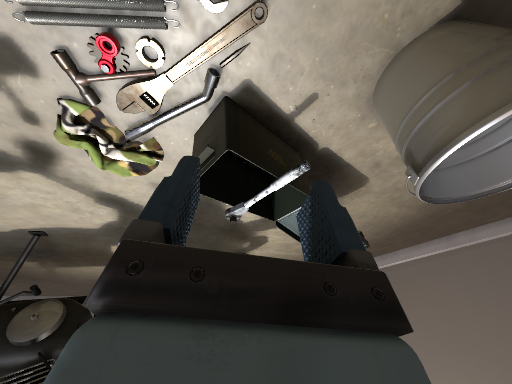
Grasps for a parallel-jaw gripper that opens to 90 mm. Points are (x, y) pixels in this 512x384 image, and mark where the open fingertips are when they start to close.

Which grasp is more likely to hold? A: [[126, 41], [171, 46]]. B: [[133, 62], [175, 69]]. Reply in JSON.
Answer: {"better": "A", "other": "slips"}

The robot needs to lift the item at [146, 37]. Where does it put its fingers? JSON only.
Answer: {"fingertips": [[130, 47], [170, 55]]}

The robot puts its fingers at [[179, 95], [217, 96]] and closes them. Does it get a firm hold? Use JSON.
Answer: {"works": false, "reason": "blocked"}

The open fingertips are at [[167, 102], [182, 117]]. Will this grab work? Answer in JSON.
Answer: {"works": true}

